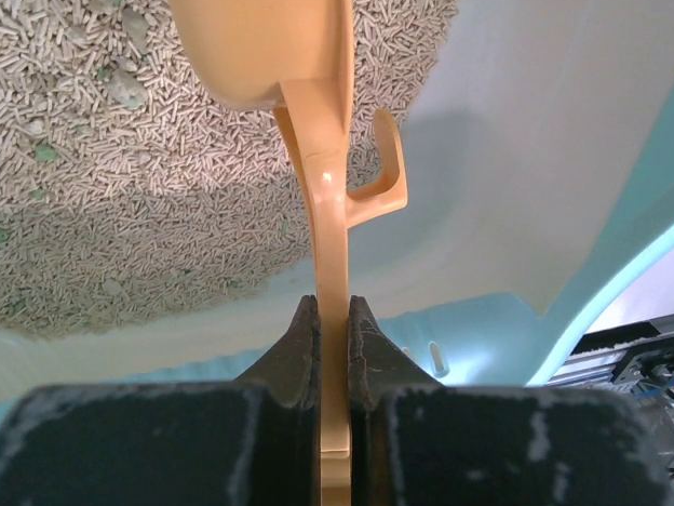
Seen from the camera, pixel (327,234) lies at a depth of 4.2 in.
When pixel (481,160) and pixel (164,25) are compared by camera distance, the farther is pixel (481,160).
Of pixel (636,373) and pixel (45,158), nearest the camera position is pixel (45,158).
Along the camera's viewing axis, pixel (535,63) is 8.2 in out.
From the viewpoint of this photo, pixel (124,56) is 6.2 in away.
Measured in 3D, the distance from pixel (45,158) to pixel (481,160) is 8.6 in.
